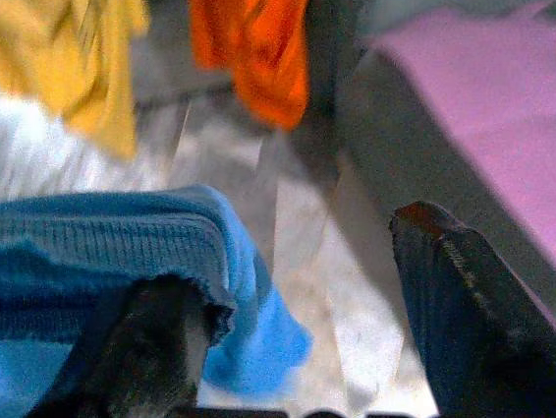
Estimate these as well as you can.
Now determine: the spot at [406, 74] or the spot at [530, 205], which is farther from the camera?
the spot at [406, 74]
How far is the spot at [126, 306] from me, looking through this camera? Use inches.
~2.6 inches
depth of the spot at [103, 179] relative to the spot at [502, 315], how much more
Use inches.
~38.8 inches
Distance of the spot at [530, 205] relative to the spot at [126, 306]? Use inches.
~22.0 inches
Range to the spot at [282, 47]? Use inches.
~31.8 inches
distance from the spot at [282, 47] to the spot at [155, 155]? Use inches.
~19.3 inches
